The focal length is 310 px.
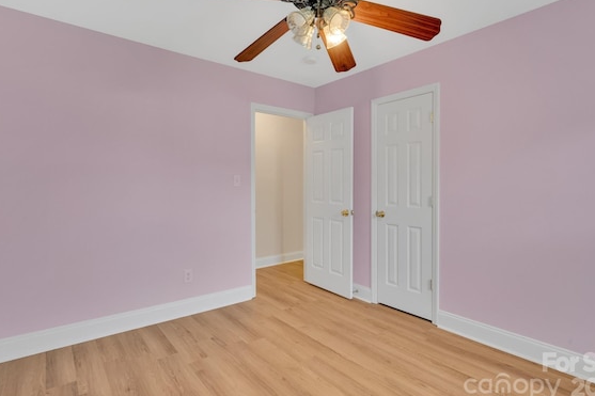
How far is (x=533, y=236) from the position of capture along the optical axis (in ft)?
7.11

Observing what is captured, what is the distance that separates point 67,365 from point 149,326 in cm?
66

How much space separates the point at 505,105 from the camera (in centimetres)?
227

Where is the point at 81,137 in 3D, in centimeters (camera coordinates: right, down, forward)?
(-171, -49, 256)

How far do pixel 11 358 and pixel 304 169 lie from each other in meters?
3.06

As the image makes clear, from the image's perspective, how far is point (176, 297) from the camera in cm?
304

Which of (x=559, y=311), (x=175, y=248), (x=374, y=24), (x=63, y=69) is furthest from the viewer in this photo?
(x=175, y=248)

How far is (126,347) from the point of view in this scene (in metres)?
2.50

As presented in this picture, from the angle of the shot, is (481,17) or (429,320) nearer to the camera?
(481,17)

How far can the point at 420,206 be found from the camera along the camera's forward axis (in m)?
2.87

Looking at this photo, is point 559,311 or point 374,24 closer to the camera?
point 374,24

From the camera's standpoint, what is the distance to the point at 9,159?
231cm

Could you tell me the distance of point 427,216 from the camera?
2808mm

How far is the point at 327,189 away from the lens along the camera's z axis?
144 inches

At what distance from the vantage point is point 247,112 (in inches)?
135

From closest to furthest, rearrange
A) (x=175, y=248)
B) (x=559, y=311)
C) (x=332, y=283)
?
(x=559, y=311) < (x=175, y=248) < (x=332, y=283)

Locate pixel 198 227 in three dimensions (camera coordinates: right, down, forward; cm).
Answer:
(-97, 29, 315)

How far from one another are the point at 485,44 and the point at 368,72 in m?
1.17

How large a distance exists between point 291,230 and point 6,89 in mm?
3692

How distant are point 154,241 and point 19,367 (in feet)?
3.81

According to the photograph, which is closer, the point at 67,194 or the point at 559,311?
the point at 559,311

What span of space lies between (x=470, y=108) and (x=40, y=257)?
138 inches

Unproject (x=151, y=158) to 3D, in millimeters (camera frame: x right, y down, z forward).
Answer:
(-1309, -360, 2869)
